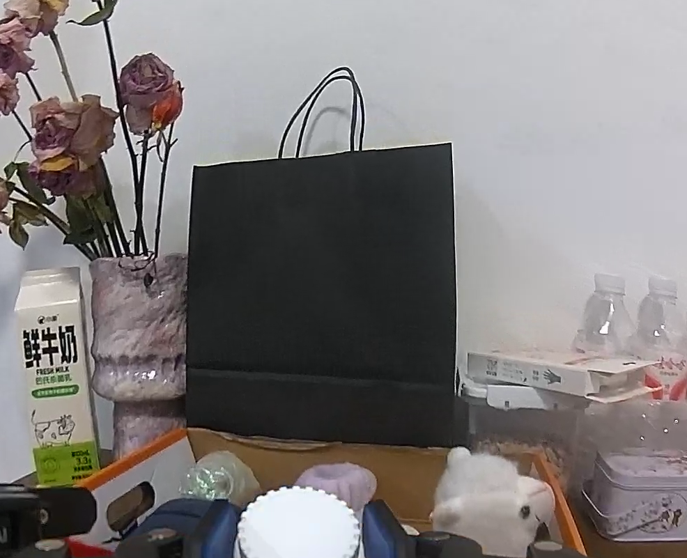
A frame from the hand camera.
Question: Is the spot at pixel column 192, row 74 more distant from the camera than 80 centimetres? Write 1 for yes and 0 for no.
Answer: 0

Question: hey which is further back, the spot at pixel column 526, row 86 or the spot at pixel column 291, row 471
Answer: Out of the spot at pixel column 526, row 86 and the spot at pixel column 291, row 471, the one further from the camera is the spot at pixel column 526, row 86.

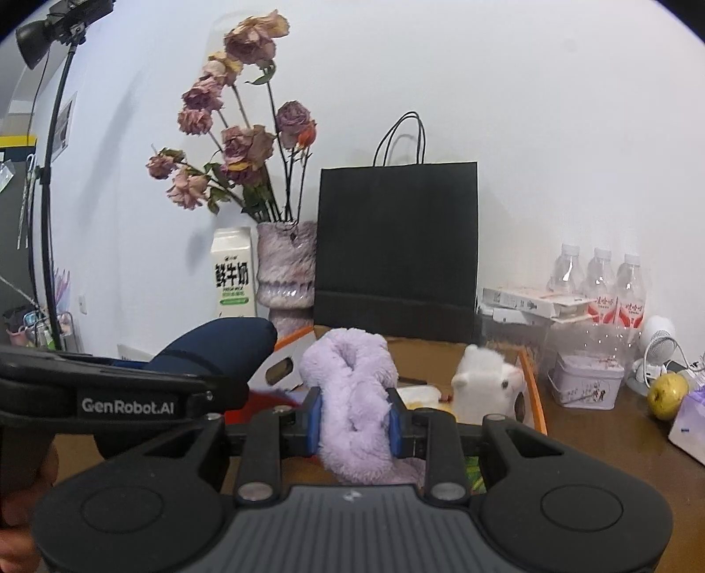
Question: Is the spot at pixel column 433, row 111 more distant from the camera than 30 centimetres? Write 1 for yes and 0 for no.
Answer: 1

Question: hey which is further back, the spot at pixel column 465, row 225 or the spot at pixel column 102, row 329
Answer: Out of the spot at pixel column 465, row 225 and the spot at pixel column 102, row 329, the one further from the camera is the spot at pixel column 102, row 329.

